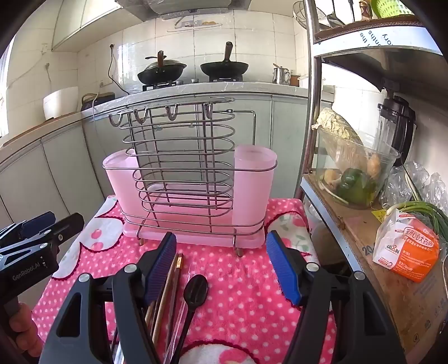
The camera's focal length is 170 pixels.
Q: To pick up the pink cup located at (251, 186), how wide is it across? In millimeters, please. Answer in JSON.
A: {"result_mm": 51}
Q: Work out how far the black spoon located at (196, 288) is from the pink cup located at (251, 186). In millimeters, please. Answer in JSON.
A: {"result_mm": 164}
